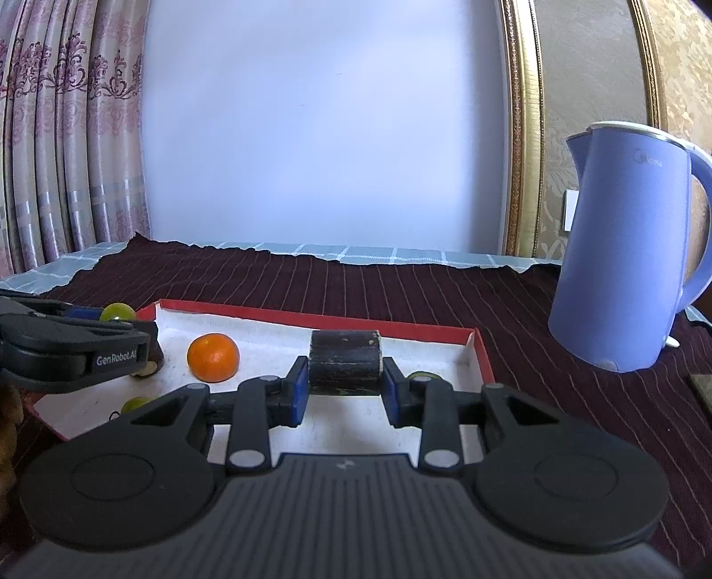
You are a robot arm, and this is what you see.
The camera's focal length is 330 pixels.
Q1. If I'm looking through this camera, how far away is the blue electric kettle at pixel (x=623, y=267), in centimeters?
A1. 21.7 cm

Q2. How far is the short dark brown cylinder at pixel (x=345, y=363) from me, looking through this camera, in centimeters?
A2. 13.1 cm

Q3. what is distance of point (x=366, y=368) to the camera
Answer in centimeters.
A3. 13.0 cm

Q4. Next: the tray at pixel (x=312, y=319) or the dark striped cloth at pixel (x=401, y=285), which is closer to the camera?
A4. the tray

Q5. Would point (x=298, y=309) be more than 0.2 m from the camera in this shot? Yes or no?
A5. yes

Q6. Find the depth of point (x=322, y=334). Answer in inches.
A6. 5.6 in

